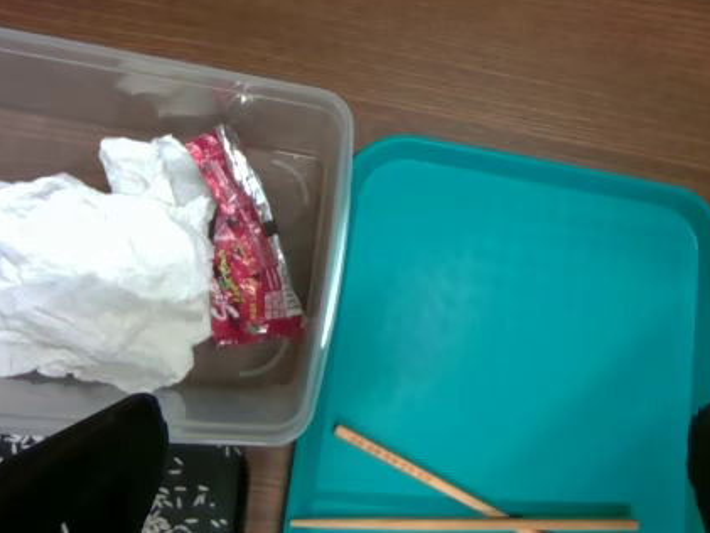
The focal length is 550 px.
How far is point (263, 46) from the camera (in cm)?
39.3
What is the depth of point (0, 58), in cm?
28.1
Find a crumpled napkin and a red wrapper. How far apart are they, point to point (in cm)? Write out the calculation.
Crumpled napkin: at (66, 270), depth ~ 32.8 cm
Red wrapper: at (240, 247), depth ~ 34.9 cm
Gap in the image plane ~ 9.9 cm
Depth gap = 34.9 - 32.8 = 2.1 cm
Straight-line distance = sqrt(gap in the image plane**2 + depth gap**2) = sqrt(9.9**2 + 2.1**2) = 10.1 cm
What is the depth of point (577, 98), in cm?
43.9
